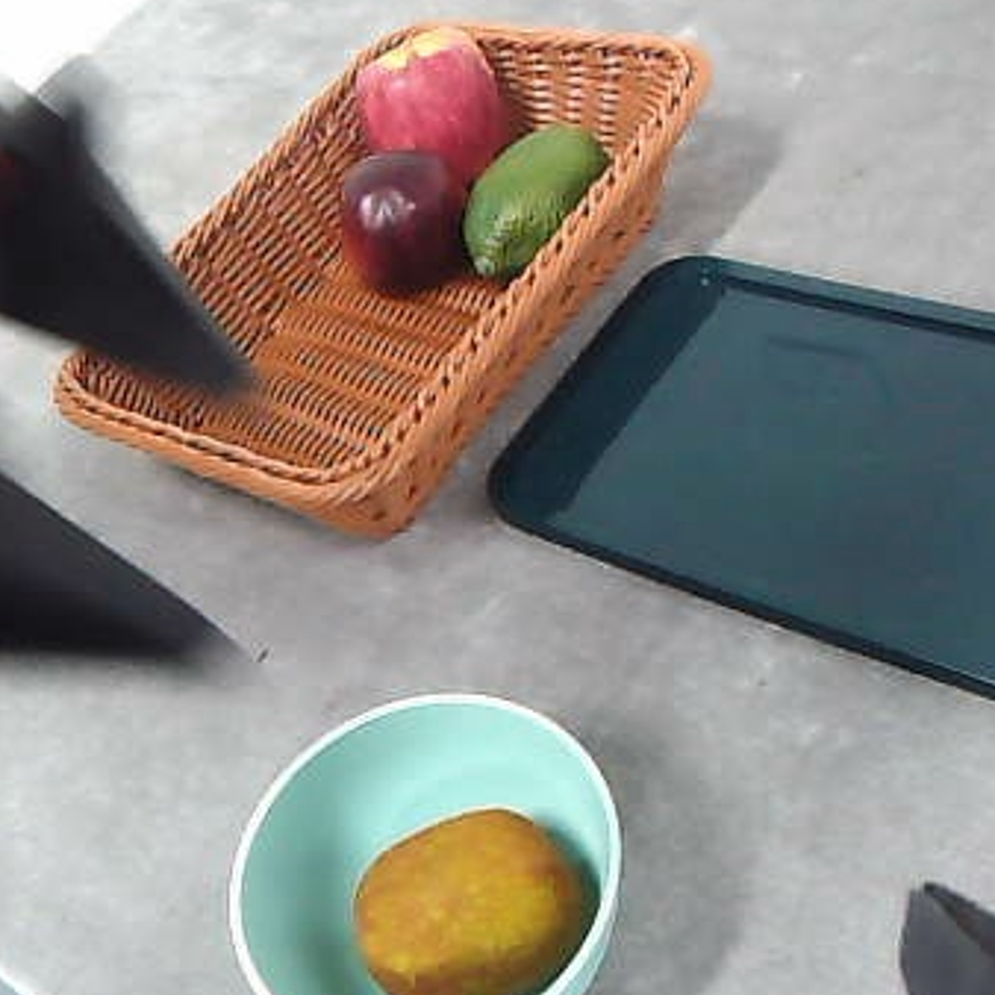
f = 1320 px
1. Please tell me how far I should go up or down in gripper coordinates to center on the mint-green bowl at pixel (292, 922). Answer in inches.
Down 6.7 in.
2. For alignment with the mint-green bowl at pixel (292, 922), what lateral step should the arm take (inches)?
Left 1.5 in.
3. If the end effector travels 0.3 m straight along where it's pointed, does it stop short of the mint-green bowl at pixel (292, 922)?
No.
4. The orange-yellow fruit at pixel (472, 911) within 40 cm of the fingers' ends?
Yes.
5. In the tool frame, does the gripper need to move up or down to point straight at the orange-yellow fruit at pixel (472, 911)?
Down.
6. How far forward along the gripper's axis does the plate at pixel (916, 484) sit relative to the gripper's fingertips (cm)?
36.4 cm.
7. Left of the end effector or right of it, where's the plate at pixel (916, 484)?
Right.
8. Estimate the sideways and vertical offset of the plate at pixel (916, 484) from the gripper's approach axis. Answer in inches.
Right 7.2 in, down 2.4 in.
